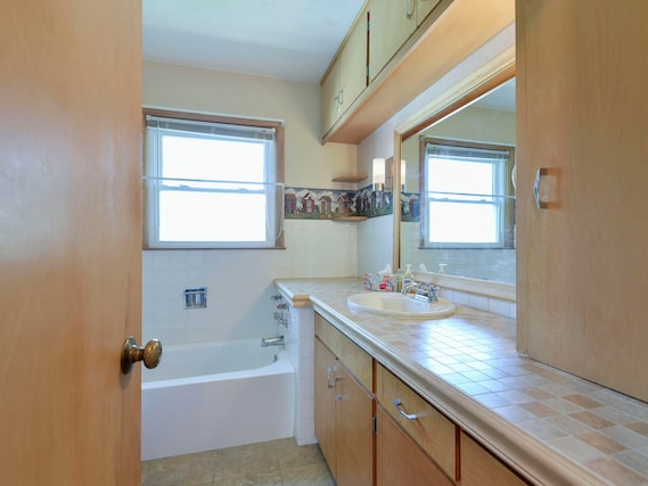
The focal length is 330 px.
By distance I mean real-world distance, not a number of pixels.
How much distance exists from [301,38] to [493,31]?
123 cm

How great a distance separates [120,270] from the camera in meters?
0.60

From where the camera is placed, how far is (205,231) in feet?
7.98

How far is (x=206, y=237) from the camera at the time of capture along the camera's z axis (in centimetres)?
244

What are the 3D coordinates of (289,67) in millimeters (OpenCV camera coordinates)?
(-242, -1258, 2348)

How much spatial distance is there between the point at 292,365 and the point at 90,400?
1.59m

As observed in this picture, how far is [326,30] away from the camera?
1.92 metres

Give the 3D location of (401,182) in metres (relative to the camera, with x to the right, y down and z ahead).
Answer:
(0.46, -0.36, 1.93)

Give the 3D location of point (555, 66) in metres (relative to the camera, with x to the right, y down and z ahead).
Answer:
(0.50, -0.38, 0.70)

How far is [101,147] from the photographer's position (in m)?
0.54

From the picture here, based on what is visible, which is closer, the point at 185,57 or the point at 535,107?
the point at 535,107

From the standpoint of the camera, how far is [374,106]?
1848 mm

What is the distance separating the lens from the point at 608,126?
1.95 ft

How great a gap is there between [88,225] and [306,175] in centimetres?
215

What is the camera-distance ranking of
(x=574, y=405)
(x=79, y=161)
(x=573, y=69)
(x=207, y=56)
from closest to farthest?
(x=79, y=161)
(x=574, y=405)
(x=573, y=69)
(x=207, y=56)

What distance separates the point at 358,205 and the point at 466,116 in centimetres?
128

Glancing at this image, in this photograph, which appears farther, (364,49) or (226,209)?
(226,209)

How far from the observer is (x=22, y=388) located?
349mm

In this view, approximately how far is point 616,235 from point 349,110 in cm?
162

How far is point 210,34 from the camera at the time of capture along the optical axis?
1.99 metres

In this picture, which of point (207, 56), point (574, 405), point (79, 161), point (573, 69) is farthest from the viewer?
point (207, 56)

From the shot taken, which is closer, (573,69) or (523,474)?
(523,474)

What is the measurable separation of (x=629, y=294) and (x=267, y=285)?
2168 mm
